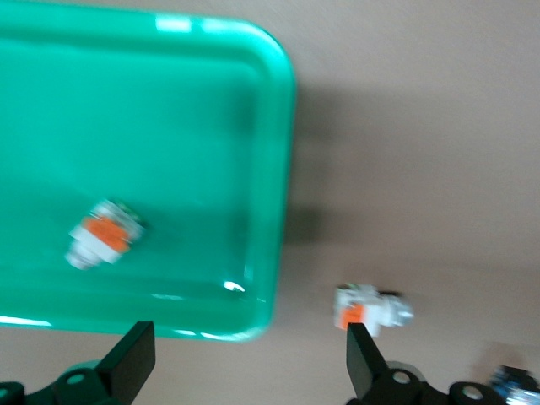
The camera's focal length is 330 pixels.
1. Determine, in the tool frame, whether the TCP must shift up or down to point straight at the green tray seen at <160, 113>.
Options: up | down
up
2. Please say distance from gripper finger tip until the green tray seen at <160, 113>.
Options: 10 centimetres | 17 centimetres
17 centimetres
